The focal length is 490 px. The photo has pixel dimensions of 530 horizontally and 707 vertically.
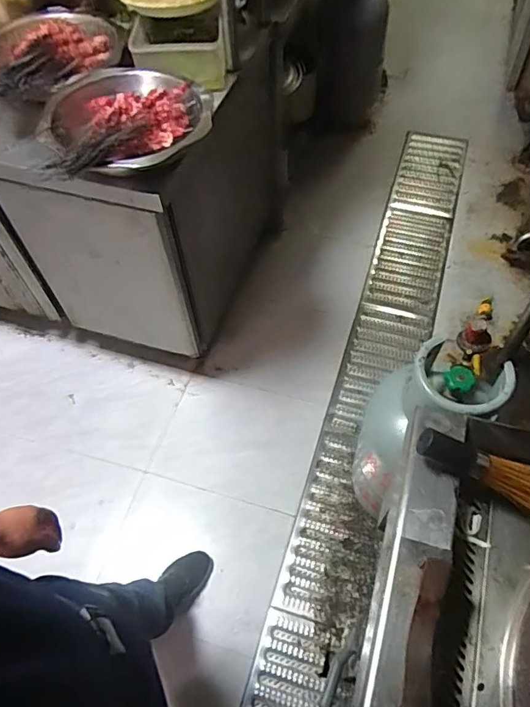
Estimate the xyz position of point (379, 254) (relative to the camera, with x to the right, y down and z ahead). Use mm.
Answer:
(488, -411, 2103)

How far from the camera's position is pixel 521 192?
7.620 feet

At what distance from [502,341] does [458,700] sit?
148.9 centimetres

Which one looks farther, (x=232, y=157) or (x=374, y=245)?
(x=374, y=245)

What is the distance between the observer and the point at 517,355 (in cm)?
171.6

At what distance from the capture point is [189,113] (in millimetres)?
1146

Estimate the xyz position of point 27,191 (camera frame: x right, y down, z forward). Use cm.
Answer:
(-56.5, -37.8, 120.9)

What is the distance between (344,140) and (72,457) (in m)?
1.921

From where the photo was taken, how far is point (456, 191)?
7.666ft

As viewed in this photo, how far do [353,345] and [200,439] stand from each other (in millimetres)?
665

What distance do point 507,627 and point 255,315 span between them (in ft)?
4.602

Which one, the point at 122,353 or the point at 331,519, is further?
the point at 122,353

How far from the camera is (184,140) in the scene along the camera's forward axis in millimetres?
1077

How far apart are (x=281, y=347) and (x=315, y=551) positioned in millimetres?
741

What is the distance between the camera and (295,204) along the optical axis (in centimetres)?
231.1

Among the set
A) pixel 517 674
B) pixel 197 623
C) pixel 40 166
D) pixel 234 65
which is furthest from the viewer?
pixel 234 65

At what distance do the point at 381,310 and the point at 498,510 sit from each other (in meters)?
1.261

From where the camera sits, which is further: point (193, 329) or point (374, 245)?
point (374, 245)

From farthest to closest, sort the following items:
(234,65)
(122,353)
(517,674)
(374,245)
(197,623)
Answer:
(374,245) → (122,353) → (234,65) → (197,623) → (517,674)

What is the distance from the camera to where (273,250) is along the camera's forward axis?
80.98 inches

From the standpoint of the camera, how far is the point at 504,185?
93.03 inches

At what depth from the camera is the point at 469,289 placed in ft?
6.482

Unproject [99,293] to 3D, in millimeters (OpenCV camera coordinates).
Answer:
(-491, -171, 1478)
